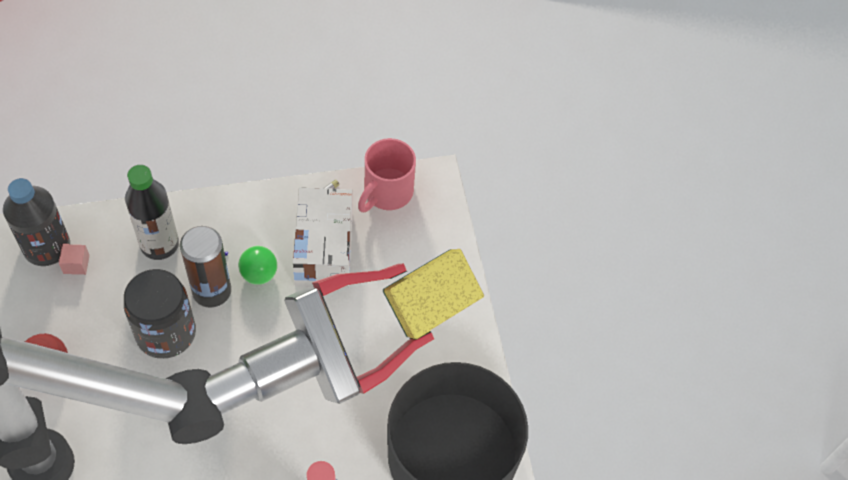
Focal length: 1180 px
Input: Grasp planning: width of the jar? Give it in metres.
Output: 0.08
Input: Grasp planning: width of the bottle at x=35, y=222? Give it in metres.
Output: 0.06
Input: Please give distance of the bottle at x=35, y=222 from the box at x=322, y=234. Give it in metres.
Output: 0.37
